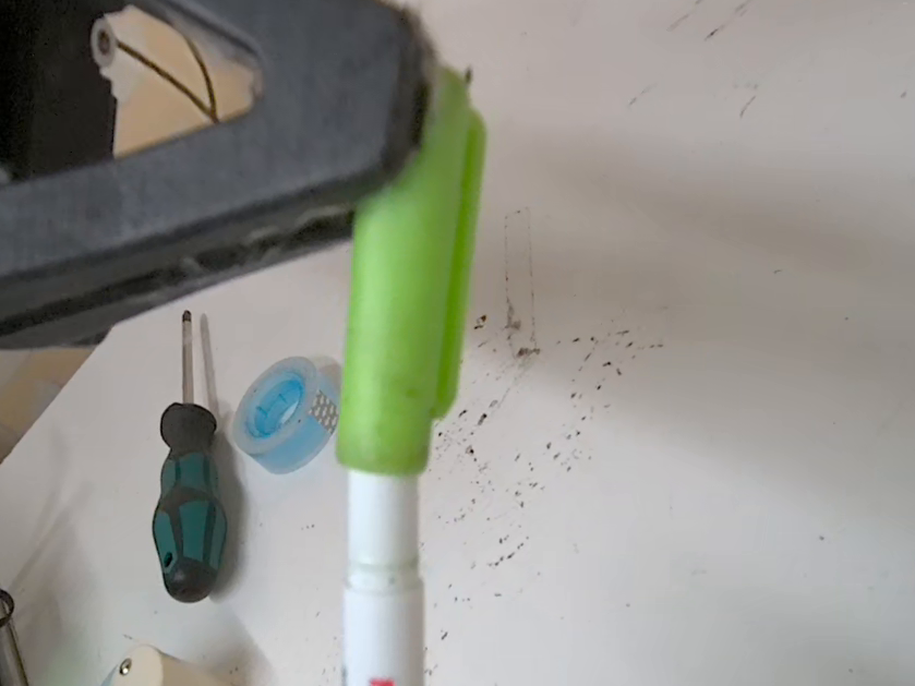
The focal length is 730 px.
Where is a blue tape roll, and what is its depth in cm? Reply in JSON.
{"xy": [288, 406], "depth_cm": 36.4}
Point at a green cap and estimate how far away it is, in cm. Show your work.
Pixel: (411, 238)
Edge pixels: (352, 265), (468, 278)
Size in pixels = √((468 − 352)² + (278 − 265)²) = 117 px
Physical size ≈ 1.4 cm
Distance = focal length × physical size / size in pixels = 730 × 1.4 / 117 = 8.7 cm
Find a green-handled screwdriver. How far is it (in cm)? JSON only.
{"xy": [187, 510], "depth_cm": 32.3}
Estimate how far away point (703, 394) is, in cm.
24.2
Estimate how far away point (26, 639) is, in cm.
39.6
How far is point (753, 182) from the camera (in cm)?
27.5
